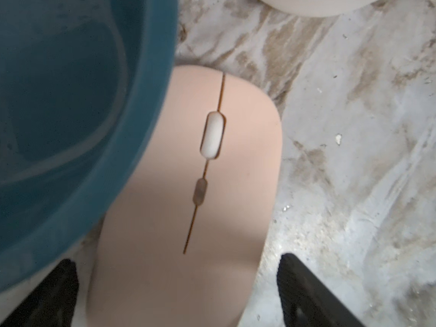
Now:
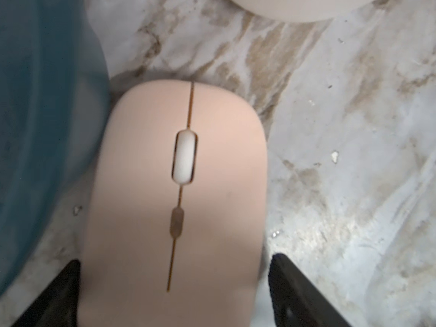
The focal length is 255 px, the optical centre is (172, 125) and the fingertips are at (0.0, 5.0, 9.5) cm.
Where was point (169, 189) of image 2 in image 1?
[196, 161]
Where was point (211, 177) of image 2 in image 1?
[234, 155]
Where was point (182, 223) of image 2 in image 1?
[205, 192]
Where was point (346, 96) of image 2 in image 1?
[349, 85]
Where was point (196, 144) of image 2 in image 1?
[224, 125]
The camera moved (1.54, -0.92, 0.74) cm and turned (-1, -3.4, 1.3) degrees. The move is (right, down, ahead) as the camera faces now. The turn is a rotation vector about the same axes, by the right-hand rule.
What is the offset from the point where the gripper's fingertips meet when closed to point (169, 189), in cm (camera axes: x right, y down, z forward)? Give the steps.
Same point in image 1: (196, 161)
Lens distortion: small
Corrected for the turn = (196, 161) rotated by (1, 3.4, -1.3) degrees = (212, 156)
Parallax in x = 212 - 169 = 43 px
Pixels from centre = 212 - 172 = 40 px
Depth = (focal length * move right - pixels from centre * move ahead) / parallax = (255 * 1.54 - 40 * 0.74) / 43 = (392.7 - 29.6) / 43 = 363.1 / 43 = 8.4 cm
Right of the camera = (x - centre x) * depth / focal length = (169 - 172) * 8.4 / 255 = -0.1 cm
Down from the camera = (y - centre y) * depth / focal length = (189 - 125) * 8.4 / 255 = 2.1 cm
From the fingertips = (right, down, depth) - fingertips = (-0.1, 2.1, 8.4) - (0.0, 5.0, 9.5) = (-0.1, -2.9, -1.1) cm
Between the fingers? no
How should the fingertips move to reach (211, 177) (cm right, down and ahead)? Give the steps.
Same point in image 1: (234, 155)
Lens distortion: small
Corrected for the turn = (234, 155) rotated by (1, 3.4, -1.3) degrees = (251, 149)
Parallax in x = 251 - 211 = 40 px
Pixels from centre = 251 - 172 = 79 px
Depth = (focal length * move right - pixels from centre * move ahead) / parallax = (255 * 1.54 - 79 * 0.74) / 40 = (392.7 - 58.46) / 40 = 334.24 / 40 = 8.4 cm
Right of the camera = (x - centre x) * depth / focal length = (211 - 172) * 8.4 / 255 = 1.3 cm
Down from the camera = (y - centre y) * depth / focal length = (177 - 125) * 8.4 / 255 = 1.7 cm
From the fingertips = (right, down, depth) - fingertips = (1.3, 1.7, 8.4) - (0.0, 5.0, 9.5) = (1.3, -3.3, -1.1) cm
Between the fingers? no
